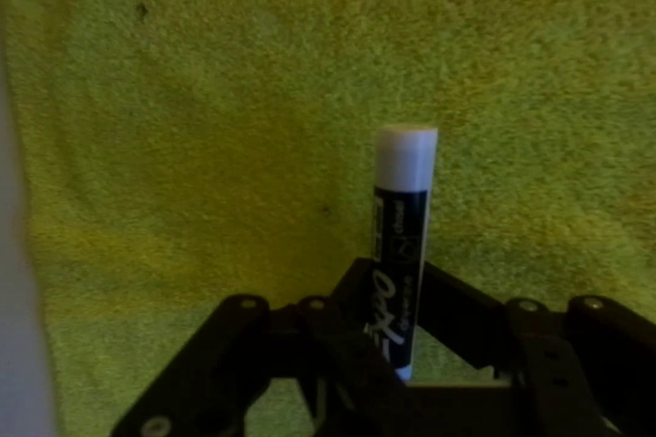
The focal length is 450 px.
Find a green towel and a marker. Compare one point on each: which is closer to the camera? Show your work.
Green towel: at (202, 107), depth ≈ 18.6 cm
Marker: at (405, 140), depth ≈ 13.0 cm
Comparison: 13.0 < 18.6
Answer: marker
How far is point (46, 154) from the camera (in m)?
0.214
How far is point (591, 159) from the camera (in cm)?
15.1
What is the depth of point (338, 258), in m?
0.185
